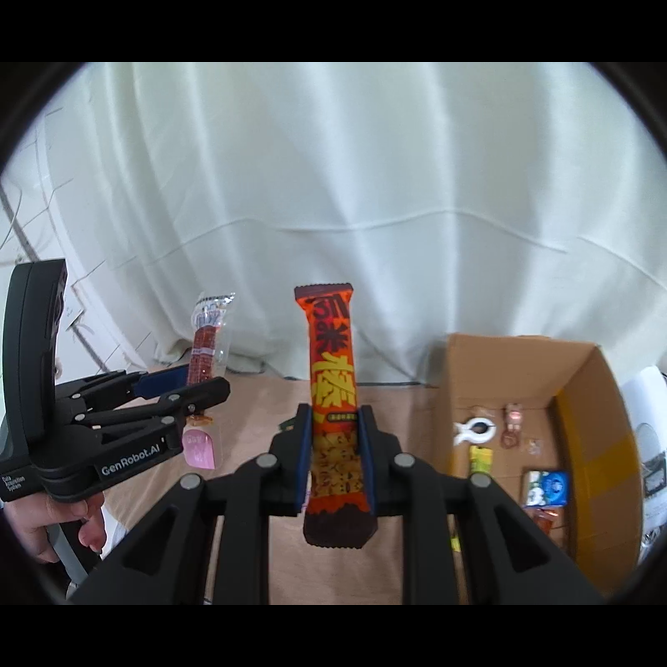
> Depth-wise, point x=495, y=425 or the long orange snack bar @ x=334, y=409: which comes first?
the long orange snack bar @ x=334, y=409
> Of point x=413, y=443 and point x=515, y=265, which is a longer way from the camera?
point x=413, y=443
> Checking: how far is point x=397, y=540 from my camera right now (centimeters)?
approximately 24.0 cm
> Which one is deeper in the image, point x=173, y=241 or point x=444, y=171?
point x=173, y=241
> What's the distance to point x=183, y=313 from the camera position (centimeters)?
approximately 37.1 cm
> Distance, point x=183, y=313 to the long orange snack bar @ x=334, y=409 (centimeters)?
approximately 36.9 cm
